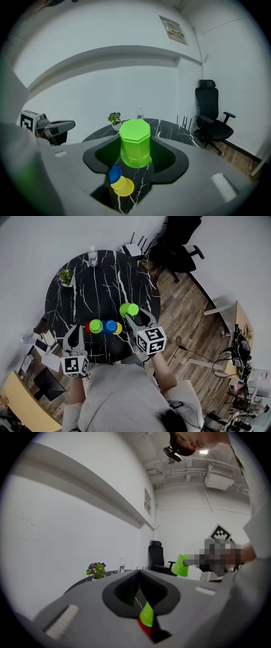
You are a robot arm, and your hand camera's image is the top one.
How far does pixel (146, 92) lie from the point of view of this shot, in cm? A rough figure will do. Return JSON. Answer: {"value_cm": 75}
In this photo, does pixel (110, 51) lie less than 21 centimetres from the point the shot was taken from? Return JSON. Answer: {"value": false}
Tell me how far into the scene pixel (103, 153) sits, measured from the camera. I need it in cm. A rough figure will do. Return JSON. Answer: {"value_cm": 6}
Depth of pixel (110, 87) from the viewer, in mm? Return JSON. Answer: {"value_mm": 649}
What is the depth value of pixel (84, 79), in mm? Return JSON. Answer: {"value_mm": 560}
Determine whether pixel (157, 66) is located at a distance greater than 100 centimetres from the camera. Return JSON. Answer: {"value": false}
